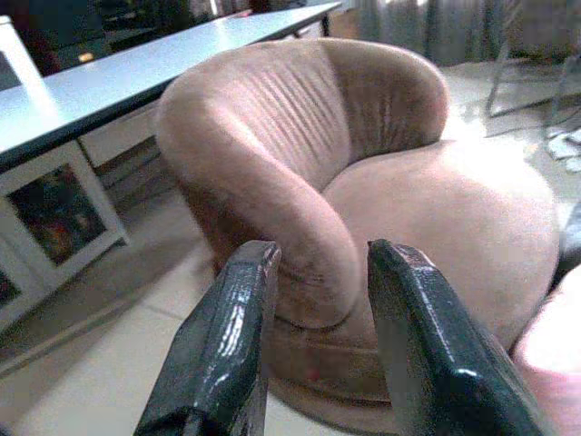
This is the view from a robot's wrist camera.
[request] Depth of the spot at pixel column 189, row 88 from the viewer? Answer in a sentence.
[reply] Its depth is about 67.3cm.
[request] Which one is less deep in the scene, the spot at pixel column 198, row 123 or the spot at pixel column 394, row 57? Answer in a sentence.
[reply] I'd say the spot at pixel column 198, row 123.
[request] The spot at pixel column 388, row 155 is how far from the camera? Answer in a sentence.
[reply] That's 100.4cm.
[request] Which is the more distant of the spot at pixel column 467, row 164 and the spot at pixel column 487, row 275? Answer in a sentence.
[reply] The spot at pixel column 467, row 164 is farther.
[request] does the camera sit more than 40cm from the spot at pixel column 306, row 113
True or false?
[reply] True
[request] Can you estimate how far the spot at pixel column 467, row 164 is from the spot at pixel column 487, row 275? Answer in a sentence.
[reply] It's about 35.4cm.
